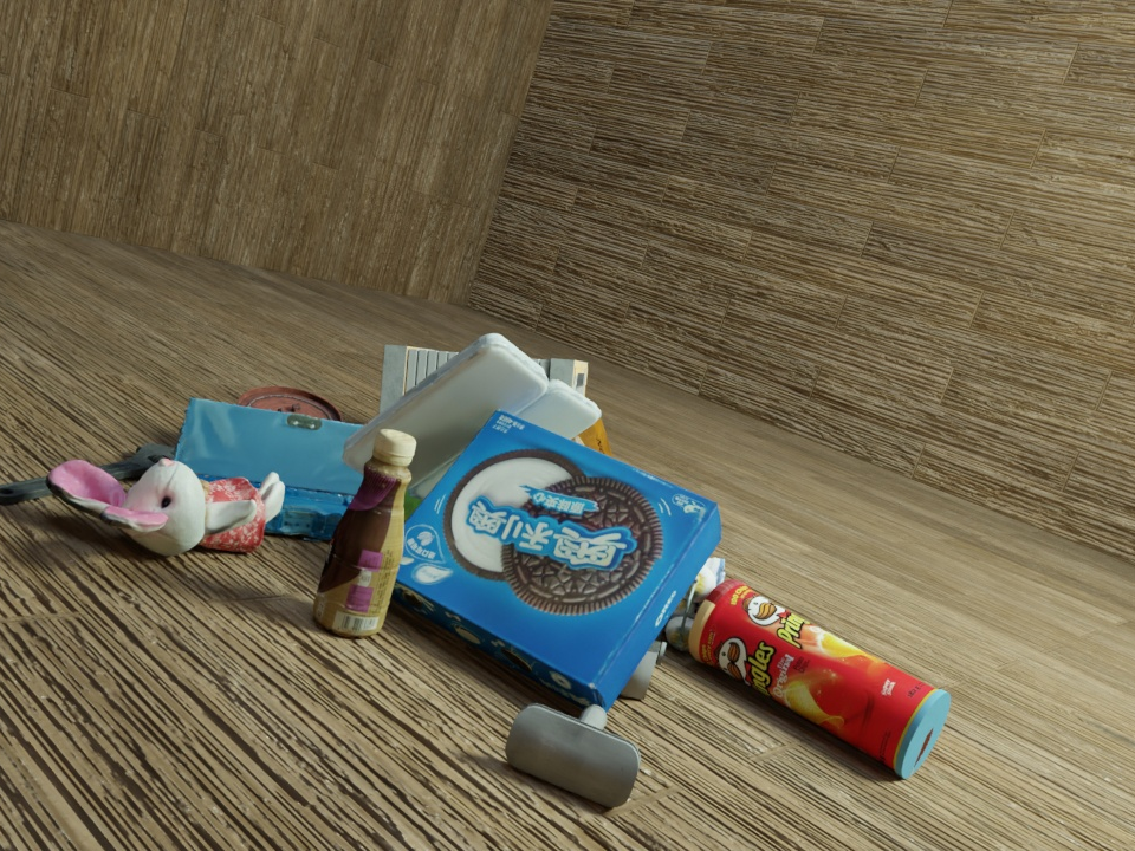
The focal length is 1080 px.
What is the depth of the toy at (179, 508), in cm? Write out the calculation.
Edge pixels: (55, 495), (284, 495)
Physical size across the line of sight ≈ 19.7 cm
Size in pixels = 284 - 55 = 229 px
Distance = focal length × physical size / size in pixels = 1080 × 19.7 / 229 = 92.9 cm
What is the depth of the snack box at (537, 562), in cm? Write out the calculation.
Edge pixels: (433, 487), (666, 623)
Physical size across the line of sight ≈ 23.2 cm
Size in pixels = √((666 - 433)² + (623 - 487)²) = 270 px
Distance = focal length × physical size / size in pixels = 1080 × 23.2 / 270 = 92.8 cm
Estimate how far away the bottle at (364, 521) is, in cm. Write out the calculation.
Edge pixels: (397, 430), (342, 635)
Physical size across the line of sight ≈ 17.1 cm
Size in pixels = √((397 - 342)² + (635 - 430)²) = 212 px
Distance = focal length × physical size / size in pixels = 1080 × 17.1 / 212 = 87.1 cm
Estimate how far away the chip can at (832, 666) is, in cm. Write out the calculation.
Edge pixels: (699, 605), (935, 741)
Physical size across the line of sight ≈ 24.4 cm
Size in pixels = √((935 - 699)² + (741 - 605)²) = 272 px
Distance = focal length × physical size / size in pixels = 1080 × 24.4 / 272 = 96.9 cm
